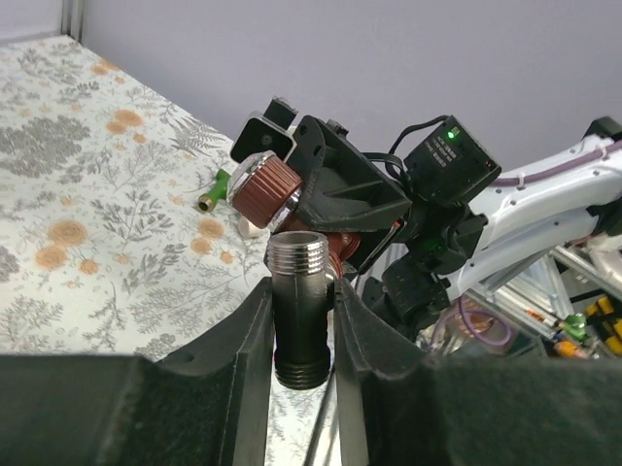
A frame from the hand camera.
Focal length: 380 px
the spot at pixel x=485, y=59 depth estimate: 61.5 centimeters
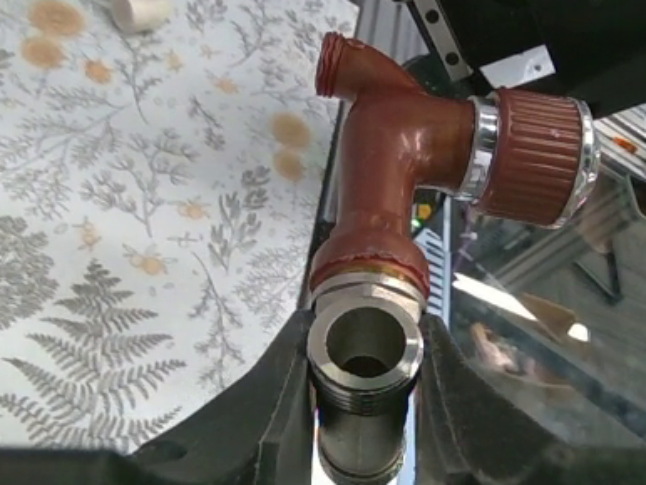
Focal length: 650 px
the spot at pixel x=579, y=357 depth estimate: 61.8 centimeters
